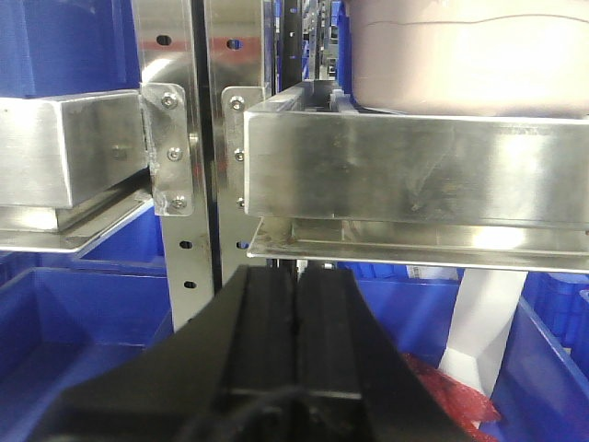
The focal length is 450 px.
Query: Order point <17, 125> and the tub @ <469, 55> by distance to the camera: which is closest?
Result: point <17, 125>
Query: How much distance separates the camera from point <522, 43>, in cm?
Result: approximately 48.7 cm
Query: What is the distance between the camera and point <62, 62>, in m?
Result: approximately 0.453 m
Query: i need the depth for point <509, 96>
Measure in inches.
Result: approximately 19.8 in
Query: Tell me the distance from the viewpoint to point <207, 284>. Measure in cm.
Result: approximately 47.1 cm
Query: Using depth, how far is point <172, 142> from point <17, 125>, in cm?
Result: approximately 14.1 cm
